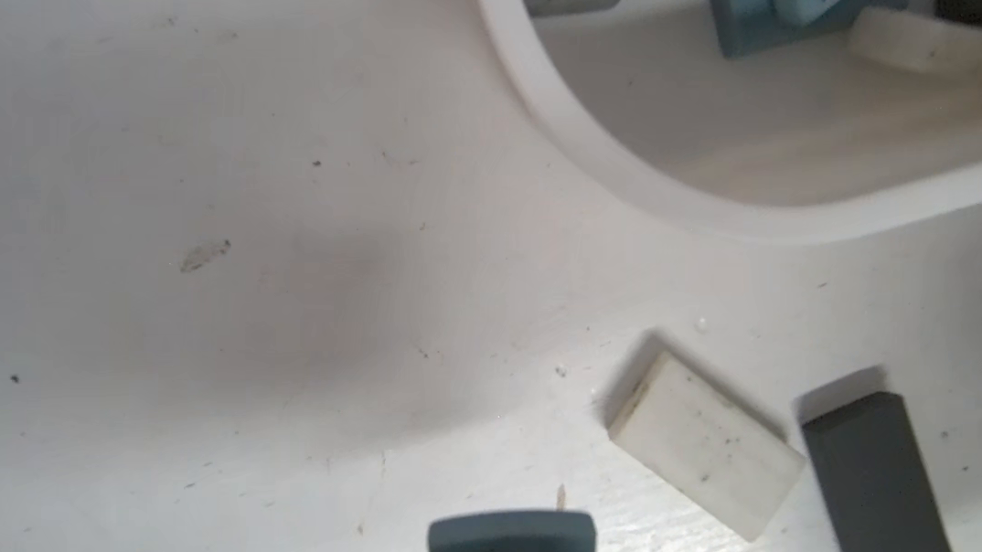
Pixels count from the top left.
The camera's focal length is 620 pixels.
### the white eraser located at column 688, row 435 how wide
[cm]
Looks like 2.4 cm.

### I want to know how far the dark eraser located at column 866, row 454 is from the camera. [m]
Approximately 0.155 m.

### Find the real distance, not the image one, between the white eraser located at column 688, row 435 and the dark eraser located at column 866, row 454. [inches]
I'd say 1.8 in.

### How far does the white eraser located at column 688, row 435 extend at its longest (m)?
It comes to about 0.046 m.

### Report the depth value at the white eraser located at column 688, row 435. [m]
I'd say 0.151 m.

